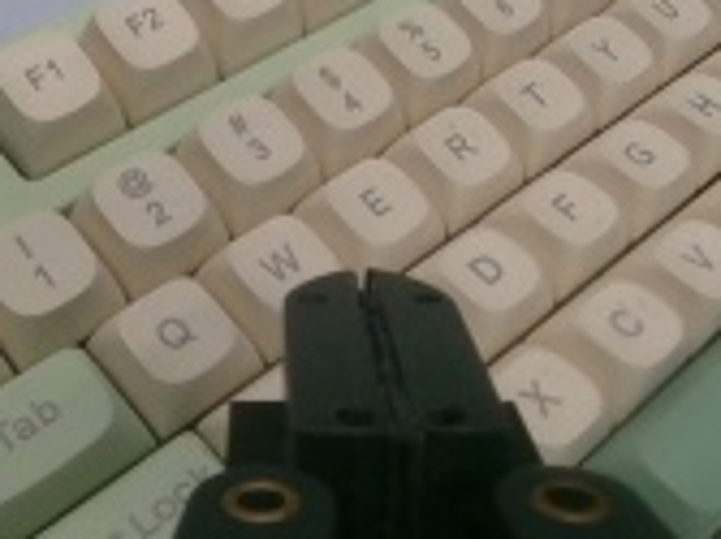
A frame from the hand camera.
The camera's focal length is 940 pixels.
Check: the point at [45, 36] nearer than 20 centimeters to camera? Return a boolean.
true
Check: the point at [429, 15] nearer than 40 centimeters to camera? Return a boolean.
true
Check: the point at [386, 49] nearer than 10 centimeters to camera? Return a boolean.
false
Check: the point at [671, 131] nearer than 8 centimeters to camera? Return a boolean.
false
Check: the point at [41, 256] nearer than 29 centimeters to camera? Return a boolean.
true
